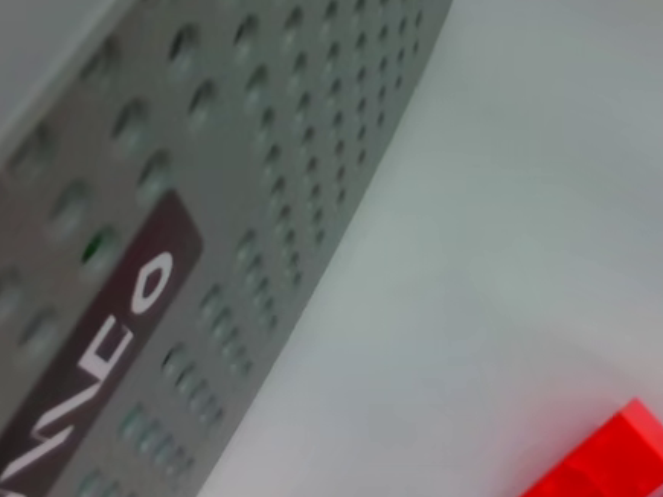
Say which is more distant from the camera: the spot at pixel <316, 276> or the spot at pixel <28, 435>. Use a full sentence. For the spot at pixel <316, 276> versus the spot at pixel <28, 435>, the deeper object is the spot at pixel <316, 276>.
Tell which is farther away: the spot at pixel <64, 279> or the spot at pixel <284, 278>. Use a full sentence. Out of the spot at pixel <64, 279> and the spot at pixel <284, 278>, the one further from the camera is the spot at pixel <284, 278>.
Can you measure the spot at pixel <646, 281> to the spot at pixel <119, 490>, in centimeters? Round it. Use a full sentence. A straight line from the spot at pixel <646, 281> to the spot at pixel <119, 490> would be 14 centimetres long.
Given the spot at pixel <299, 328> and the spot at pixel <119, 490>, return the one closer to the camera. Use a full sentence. Between the spot at pixel <299, 328> and the spot at pixel <119, 490>, the one that comes first in depth is the spot at pixel <119, 490>.
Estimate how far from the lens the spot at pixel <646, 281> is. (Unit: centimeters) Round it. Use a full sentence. The camera is separated from the spot at pixel <646, 281> by 23 centimetres.
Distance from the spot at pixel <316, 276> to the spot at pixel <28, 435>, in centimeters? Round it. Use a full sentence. Between the spot at pixel <28, 435> and the spot at pixel <316, 276>, the distance is 11 centimetres.
